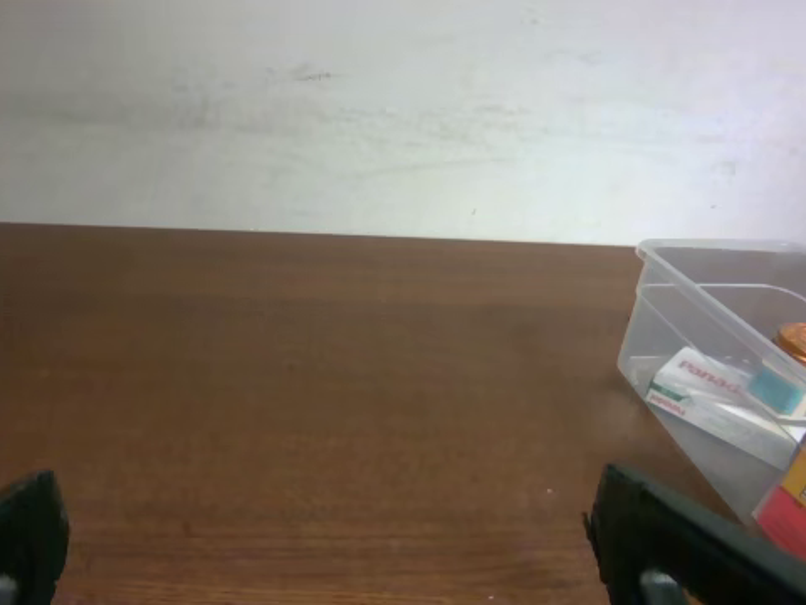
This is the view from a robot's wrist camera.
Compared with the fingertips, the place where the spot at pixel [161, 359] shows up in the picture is higher.
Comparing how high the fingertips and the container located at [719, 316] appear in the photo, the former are lower.
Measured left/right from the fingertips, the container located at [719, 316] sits 23 cm to the right.
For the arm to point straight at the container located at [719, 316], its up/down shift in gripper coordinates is 7 cm down.
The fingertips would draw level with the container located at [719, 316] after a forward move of 21 cm.
